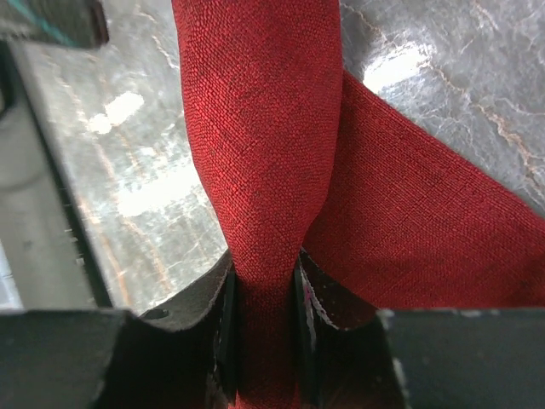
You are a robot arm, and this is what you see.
The picture puts the cloth at <307, 161> at a depth of 4in.
The lateral correction needed for the cloth at <307, 161> is to the right.
